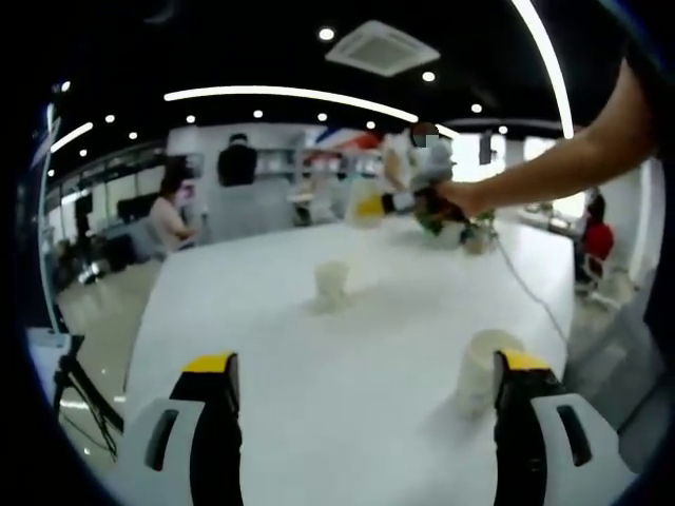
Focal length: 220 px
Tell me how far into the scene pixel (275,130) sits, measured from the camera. 4.329 m
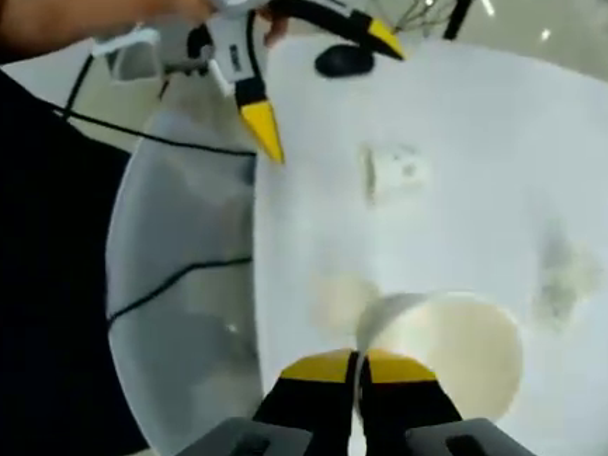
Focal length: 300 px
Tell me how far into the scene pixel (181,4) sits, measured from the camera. 0.198 m
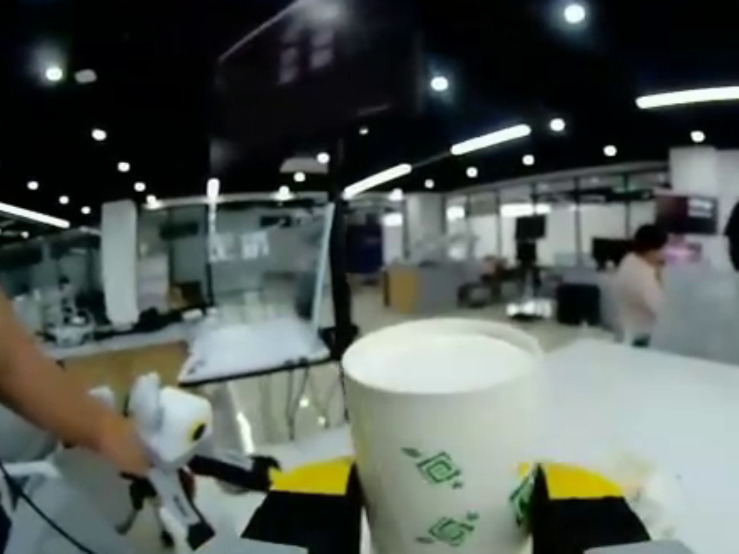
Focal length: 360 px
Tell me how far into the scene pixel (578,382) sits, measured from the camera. 0.698 m
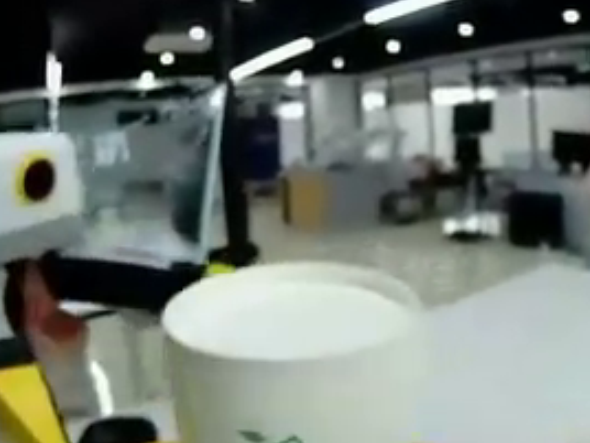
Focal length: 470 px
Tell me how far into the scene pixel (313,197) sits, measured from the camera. 5.590 m
